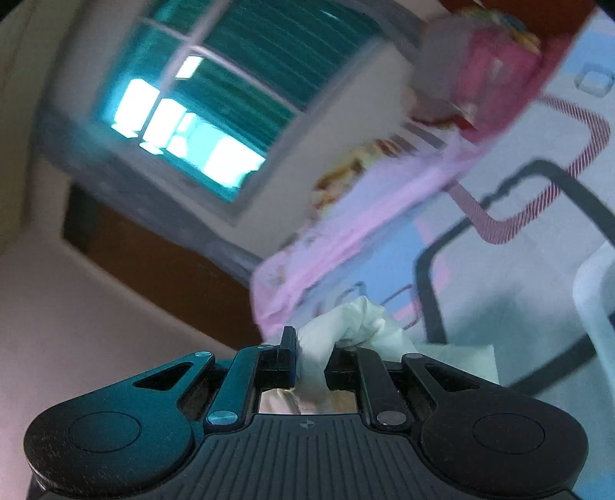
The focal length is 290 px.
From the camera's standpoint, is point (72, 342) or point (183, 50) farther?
point (72, 342)

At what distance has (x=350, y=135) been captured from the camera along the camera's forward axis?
1481 mm

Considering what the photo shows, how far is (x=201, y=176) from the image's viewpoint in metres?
1.701

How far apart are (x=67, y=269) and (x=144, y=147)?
135.9 centimetres

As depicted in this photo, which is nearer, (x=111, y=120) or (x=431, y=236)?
(x=431, y=236)

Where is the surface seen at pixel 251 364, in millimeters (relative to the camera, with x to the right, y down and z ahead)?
(-17, 30, 82)

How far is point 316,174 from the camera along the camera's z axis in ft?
5.319

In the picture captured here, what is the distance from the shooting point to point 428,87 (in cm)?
100.2

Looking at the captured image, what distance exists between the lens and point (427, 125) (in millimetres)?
1155

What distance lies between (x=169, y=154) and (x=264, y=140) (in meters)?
0.652

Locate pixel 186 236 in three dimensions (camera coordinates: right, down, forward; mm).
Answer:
(-778, -190, 1714)

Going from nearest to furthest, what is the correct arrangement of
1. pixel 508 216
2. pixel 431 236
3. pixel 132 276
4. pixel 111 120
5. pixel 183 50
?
pixel 508 216, pixel 431 236, pixel 183 50, pixel 111 120, pixel 132 276

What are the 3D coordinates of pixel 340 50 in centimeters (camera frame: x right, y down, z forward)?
(17.8, -118.8, 124.4)

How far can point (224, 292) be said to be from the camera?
2.110 metres

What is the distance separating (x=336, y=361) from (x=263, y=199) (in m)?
1.721

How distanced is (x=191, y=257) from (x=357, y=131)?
139.0 cm

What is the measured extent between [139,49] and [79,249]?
1.729 m

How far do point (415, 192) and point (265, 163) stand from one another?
49.01 inches

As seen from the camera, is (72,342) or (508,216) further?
(72,342)

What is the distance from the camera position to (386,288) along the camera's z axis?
0.427 metres

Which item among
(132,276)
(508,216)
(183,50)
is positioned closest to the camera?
(508,216)

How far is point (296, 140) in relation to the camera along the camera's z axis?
5.019ft

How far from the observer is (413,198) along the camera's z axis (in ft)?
1.784
